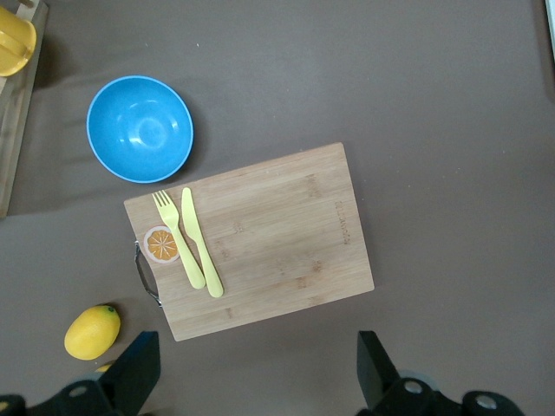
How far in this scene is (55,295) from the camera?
520mm

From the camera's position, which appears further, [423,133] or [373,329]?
[373,329]

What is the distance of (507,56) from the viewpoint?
483 mm

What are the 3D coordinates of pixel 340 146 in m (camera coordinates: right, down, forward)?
(0.086, -0.093, 0.483)

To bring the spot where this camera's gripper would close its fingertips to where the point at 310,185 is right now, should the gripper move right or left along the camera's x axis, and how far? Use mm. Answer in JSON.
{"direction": "right", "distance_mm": 55}

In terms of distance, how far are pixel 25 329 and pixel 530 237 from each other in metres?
0.821

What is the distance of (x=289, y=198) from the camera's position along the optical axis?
49.4 cm

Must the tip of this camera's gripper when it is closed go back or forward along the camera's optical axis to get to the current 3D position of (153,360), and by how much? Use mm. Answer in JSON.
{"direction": "back", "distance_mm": 20}

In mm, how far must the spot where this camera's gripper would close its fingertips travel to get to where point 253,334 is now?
409

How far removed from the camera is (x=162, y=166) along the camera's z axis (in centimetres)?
46.2

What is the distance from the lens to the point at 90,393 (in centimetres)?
10.2

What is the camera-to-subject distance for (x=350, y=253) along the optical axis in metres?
0.515

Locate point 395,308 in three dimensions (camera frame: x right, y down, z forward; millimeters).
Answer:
(190, 158, 550)

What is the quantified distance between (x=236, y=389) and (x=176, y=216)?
12.39 inches

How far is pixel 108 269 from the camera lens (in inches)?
20.31

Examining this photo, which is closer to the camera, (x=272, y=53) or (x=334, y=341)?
(x=272, y=53)

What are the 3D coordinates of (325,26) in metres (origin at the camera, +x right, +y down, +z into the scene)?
(0.063, -0.258, 0.464)

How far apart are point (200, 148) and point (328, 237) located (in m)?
0.229

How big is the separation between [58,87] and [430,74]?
1.730 ft

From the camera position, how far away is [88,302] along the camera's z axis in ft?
1.721

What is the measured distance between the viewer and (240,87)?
475 mm

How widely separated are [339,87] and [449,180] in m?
0.221

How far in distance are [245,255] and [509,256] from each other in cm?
42.6

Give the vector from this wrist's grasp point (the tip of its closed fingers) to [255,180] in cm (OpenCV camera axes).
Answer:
(-2.6, -10.7, 32.3)

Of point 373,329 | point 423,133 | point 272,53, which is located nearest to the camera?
point 272,53

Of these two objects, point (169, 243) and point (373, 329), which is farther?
point (373, 329)

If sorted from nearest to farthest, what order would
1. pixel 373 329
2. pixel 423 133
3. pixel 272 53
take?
pixel 272 53, pixel 423 133, pixel 373 329
